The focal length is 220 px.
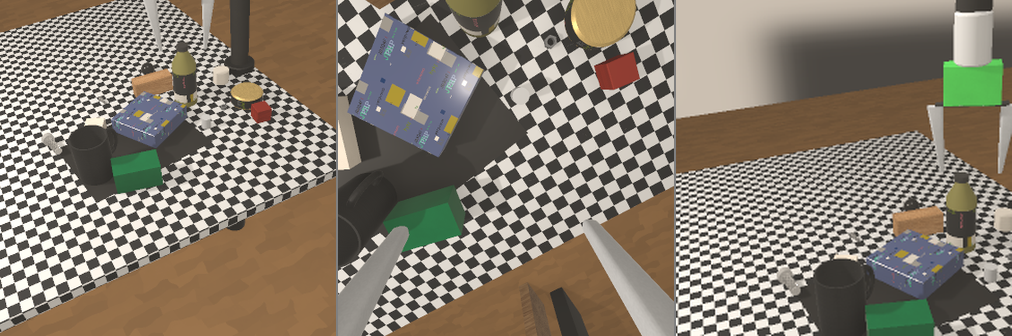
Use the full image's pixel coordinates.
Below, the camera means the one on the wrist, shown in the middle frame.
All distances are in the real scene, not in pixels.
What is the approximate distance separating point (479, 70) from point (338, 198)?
252mm

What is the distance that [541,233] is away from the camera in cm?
42.7

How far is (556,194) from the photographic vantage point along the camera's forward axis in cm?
39.7

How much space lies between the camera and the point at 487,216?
15.93 inches

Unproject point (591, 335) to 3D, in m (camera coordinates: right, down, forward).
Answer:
(0.585, 1.147, 1.718)

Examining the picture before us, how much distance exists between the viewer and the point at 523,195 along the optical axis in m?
0.394

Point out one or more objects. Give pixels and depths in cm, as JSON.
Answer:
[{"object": "block", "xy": [428, 217], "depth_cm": 33.0}, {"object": "box", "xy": [413, 87], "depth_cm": 27.1}, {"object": "cube", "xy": [617, 72], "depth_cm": 28.7}, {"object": "nut", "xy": [554, 41], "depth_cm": 29.2}, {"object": "cap", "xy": [520, 95], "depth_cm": 29.7}, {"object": "can", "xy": [601, 12], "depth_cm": 25.9}]

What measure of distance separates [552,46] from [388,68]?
22.9 centimetres

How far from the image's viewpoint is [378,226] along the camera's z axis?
1.065 ft

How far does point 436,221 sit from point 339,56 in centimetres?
28.5

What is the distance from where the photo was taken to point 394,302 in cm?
46.7

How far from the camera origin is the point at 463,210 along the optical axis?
0.392 meters

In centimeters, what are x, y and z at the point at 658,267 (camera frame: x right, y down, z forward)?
(95.8, 61.1, 152.0)

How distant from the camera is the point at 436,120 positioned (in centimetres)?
29.0
